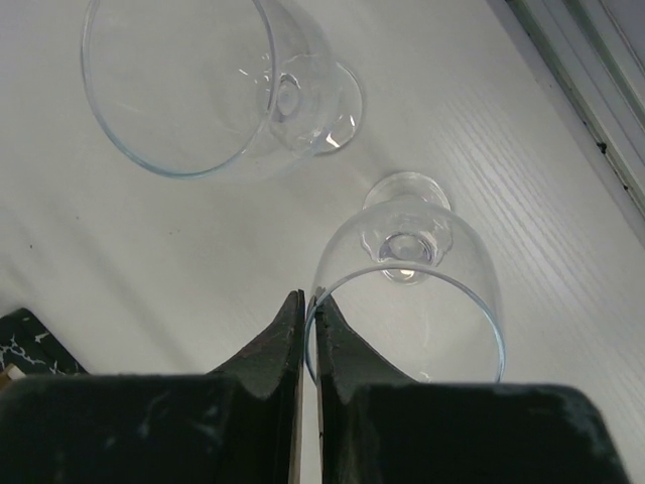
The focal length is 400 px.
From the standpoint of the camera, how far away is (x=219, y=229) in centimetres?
34.0

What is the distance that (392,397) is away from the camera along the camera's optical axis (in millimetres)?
33

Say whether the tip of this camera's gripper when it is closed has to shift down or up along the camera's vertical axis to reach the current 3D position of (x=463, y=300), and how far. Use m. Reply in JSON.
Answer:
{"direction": "down", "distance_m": 0.025}

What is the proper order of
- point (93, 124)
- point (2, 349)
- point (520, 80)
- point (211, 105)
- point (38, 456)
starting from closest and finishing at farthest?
point (38, 456)
point (520, 80)
point (211, 105)
point (93, 124)
point (2, 349)

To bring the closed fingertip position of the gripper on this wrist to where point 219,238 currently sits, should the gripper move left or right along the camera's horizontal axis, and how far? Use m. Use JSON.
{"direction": "left", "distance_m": 0.086}

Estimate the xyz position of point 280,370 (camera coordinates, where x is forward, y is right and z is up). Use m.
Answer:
(0.077, -0.008, -0.024)

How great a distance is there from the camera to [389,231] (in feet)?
1.007

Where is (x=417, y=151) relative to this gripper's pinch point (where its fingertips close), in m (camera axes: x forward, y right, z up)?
(0.142, 0.074, 0.089)

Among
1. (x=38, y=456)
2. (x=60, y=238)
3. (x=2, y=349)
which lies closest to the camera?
(x=38, y=456)

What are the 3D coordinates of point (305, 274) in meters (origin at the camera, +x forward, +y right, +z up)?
(0.335, -0.014, -0.025)

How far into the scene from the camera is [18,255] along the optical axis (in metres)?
0.392

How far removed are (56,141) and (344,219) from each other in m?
0.266

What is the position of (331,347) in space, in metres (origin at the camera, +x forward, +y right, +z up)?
(0.091, 0.002, -0.023)

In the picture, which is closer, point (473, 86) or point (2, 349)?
point (473, 86)

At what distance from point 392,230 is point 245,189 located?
4.88 inches

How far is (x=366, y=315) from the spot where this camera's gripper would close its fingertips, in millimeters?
191

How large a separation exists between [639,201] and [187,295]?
367 mm

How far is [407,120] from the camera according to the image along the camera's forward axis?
0.939 ft

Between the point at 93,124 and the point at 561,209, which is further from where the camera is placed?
the point at 93,124

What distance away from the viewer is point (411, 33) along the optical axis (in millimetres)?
270

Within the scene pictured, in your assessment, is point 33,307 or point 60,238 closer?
point 60,238

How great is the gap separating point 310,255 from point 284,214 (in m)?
0.040

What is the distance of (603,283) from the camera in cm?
29.1

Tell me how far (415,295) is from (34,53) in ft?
1.242

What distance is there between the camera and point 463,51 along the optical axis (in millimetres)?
267

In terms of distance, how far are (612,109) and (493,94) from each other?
0.078 m

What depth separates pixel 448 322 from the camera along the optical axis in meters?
0.326
